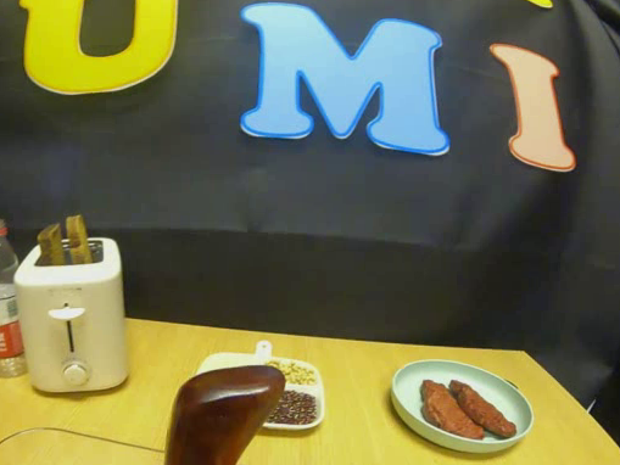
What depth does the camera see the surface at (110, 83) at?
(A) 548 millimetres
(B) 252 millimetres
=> (A) 548 millimetres
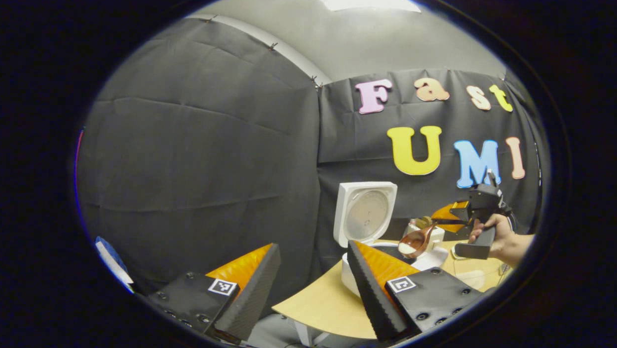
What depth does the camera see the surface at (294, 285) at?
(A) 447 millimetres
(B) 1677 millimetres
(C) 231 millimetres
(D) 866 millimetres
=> (D) 866 millimetres
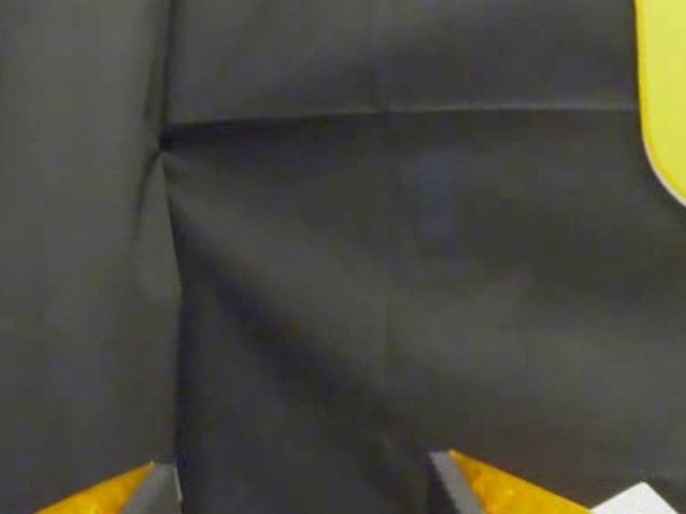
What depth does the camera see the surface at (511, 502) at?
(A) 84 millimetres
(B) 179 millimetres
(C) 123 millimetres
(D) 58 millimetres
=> (C) 123 millimetres
